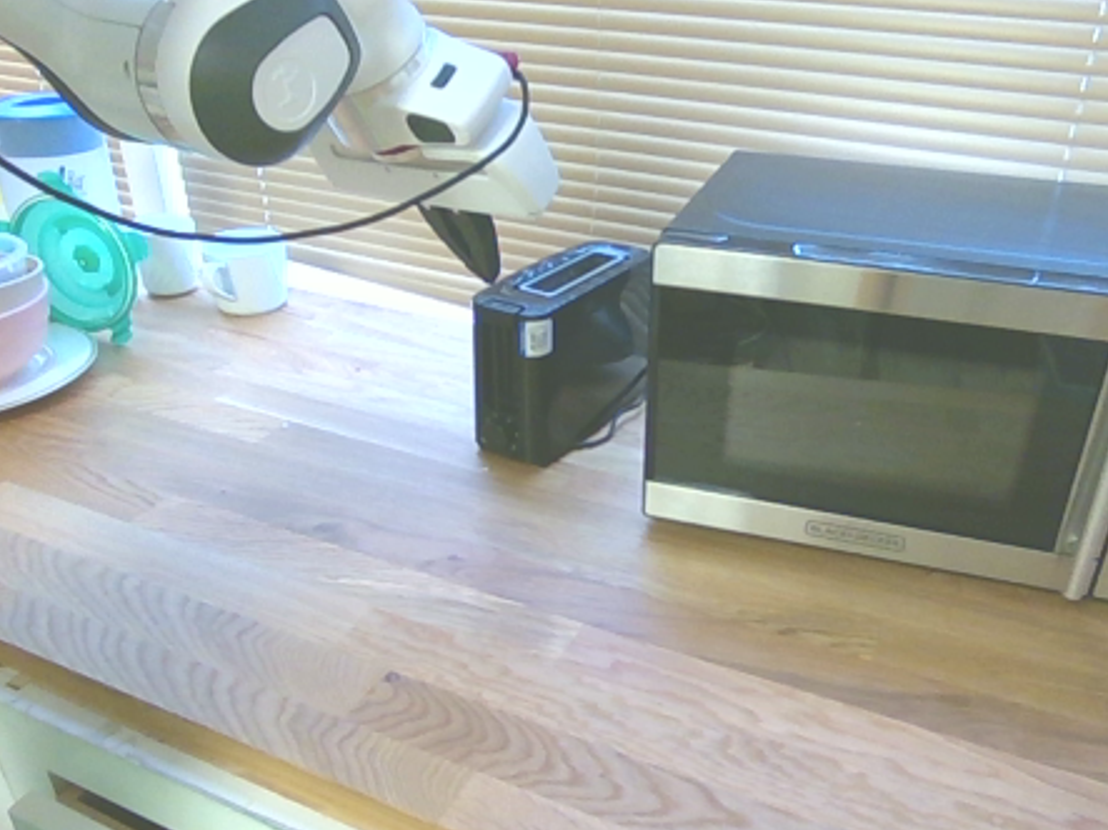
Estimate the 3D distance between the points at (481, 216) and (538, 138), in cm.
10.9
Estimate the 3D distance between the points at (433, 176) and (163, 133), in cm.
18.7
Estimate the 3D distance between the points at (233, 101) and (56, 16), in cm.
12.6
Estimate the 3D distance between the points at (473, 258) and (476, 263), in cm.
0.6
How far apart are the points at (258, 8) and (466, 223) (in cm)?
24.9
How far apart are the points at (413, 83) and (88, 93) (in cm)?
18.5
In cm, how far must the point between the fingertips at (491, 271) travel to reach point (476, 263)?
2.2
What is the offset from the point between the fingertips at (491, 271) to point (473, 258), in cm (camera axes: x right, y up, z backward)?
-1.1, 0.6, 2.4
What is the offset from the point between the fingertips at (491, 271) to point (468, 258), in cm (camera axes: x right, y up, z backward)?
-1.5, 0.6, 2.3
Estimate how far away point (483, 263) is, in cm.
78.2
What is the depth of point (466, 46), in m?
0.630
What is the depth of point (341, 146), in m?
0.716
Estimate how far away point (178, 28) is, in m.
0.511
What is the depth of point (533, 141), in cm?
65.0
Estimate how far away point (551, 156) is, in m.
0.668
